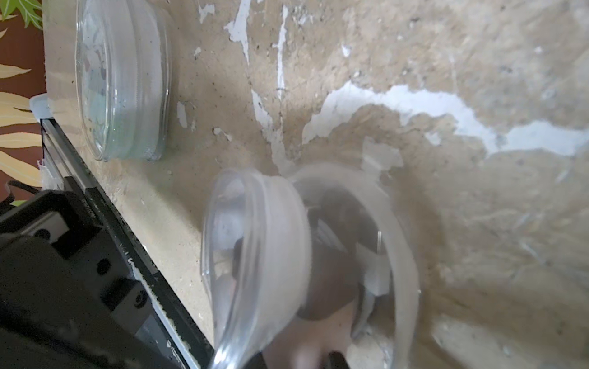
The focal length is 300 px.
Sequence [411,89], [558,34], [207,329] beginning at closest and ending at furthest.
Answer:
[558,34], [411,89], [207,329]

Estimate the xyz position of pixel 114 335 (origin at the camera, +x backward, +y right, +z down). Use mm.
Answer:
(-81, -49, 38)

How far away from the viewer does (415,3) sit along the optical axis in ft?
0.306

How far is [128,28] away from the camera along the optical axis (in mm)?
178

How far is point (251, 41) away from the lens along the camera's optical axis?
0.475 feet

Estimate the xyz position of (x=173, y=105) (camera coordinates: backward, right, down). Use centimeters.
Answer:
(-20.5, -8.0, -4.9)

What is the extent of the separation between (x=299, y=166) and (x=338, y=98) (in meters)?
0.031

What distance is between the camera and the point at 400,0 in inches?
3.78

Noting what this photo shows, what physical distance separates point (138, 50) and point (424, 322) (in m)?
0.193

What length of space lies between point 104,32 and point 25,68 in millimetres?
494

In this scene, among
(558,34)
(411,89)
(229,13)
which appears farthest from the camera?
(229,13)

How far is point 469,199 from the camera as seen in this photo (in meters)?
0.087

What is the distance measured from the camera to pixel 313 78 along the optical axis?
0.122m

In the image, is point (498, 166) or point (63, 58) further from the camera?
point (63, 58)

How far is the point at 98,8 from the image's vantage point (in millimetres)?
176

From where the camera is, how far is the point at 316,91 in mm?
121

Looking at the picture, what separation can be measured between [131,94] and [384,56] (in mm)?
150

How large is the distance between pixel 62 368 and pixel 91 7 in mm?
191

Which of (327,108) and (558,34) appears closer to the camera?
(558,34)

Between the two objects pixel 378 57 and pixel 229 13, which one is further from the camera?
pixel 229 13

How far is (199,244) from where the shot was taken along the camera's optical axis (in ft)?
0.650

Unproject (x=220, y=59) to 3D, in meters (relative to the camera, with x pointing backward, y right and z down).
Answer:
(-0.164, -0.040, -0.062)

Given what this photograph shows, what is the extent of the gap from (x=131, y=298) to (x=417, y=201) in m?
0.131
